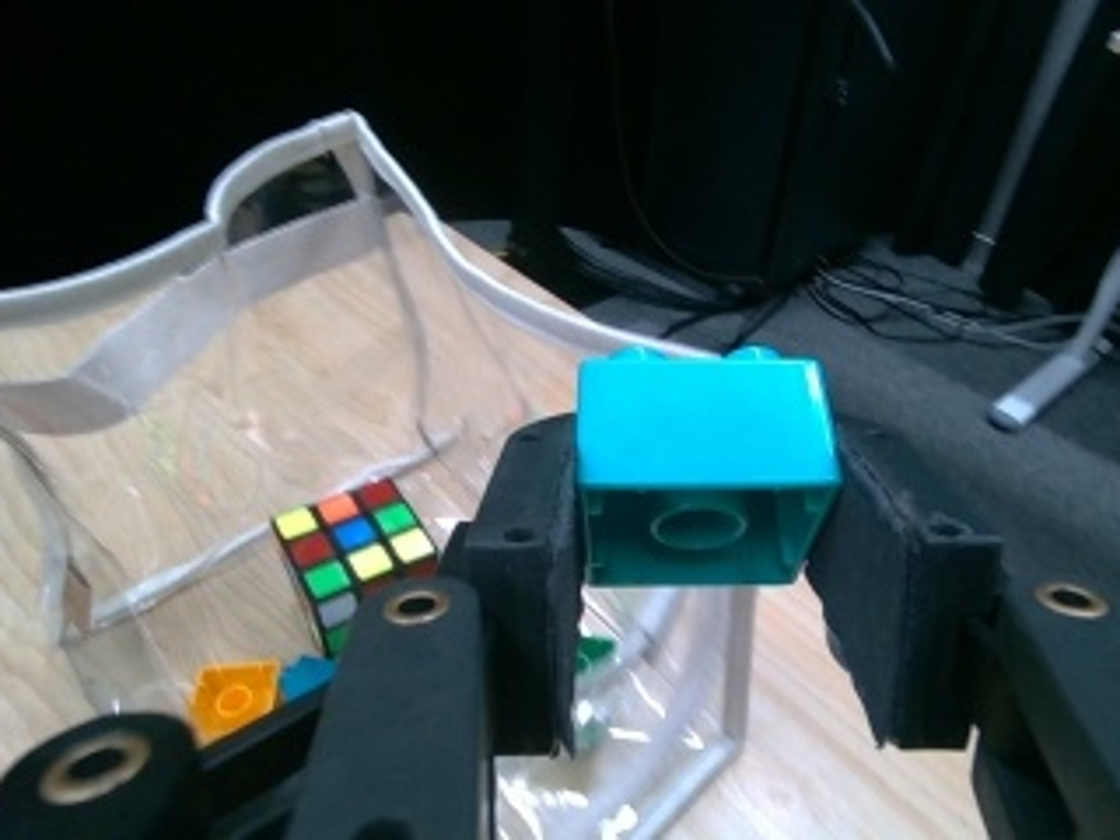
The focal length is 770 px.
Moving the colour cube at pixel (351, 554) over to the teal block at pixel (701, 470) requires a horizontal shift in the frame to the right.
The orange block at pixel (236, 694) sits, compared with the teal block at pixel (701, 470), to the left in the photo.
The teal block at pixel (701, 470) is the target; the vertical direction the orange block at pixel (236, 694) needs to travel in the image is up.
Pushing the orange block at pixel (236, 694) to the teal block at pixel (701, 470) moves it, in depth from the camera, closer
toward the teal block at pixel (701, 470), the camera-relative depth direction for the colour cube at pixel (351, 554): closer
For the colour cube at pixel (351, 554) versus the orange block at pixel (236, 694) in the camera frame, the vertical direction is up.
